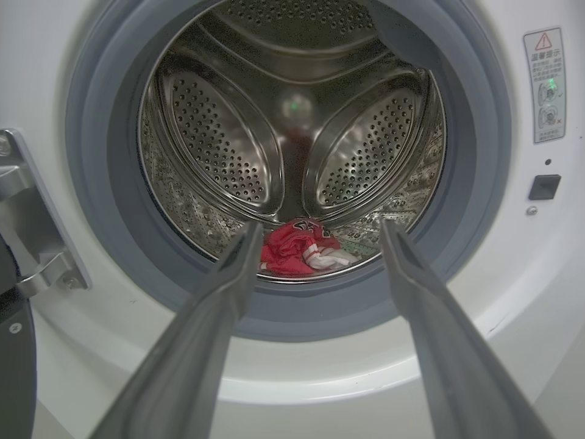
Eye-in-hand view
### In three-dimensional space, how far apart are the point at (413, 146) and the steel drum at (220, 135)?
39.8cm.

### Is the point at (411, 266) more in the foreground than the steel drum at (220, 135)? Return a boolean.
True

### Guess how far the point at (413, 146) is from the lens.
60.3cm.

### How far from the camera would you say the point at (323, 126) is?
59.3cm.

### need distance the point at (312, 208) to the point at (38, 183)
51.0cm.

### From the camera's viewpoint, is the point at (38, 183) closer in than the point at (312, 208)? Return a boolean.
True

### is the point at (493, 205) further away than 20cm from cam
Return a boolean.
True

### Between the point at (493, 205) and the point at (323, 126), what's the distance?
41.0cm.

